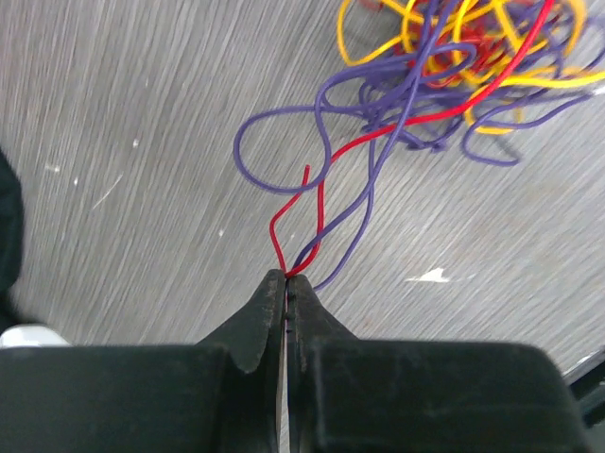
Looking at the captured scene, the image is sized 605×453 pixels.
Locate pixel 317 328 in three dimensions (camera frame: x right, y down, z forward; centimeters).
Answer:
(0.3, 2.2, 8.9)

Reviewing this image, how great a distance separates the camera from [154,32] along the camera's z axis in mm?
209

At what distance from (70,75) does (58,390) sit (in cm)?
24.9

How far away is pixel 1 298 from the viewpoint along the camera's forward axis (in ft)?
1.00

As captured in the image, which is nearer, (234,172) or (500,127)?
(500,127)

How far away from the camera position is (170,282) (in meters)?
0.28

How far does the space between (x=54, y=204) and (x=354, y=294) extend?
0.21 meters

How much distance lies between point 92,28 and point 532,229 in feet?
0.83

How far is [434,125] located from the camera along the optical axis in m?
0.20

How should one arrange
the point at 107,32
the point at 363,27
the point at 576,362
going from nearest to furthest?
the point at 363,27 < the point at 107,32 < the point at 576,362

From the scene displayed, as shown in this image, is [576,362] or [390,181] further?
[576,362]

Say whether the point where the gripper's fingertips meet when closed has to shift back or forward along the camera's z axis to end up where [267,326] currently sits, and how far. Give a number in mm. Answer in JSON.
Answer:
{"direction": "back", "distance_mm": 59}

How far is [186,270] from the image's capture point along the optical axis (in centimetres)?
27.0

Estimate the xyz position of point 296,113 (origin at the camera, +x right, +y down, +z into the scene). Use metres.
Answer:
(-0.003, -0.058, 0.211)

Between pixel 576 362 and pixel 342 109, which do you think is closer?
pixel 342 109

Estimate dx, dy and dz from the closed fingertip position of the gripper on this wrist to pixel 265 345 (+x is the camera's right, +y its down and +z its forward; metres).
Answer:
(0.000, 0.004, -0.071)

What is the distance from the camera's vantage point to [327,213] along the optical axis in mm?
231

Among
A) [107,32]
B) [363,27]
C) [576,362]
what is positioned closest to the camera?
[363,27]

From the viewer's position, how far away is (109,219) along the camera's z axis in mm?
266

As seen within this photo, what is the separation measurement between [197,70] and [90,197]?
4.58 inches

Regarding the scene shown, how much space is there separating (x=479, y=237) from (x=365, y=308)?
0.08 meters

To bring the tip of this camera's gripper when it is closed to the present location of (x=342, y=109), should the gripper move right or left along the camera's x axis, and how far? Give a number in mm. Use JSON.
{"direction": "right", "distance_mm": 26}

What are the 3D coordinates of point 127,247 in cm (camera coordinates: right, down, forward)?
(-11.9, 1.4, 27.3)

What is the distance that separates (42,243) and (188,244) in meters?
0.12

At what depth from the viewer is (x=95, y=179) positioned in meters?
0.26

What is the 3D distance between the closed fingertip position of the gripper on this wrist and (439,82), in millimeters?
107

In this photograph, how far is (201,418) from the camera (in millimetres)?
31
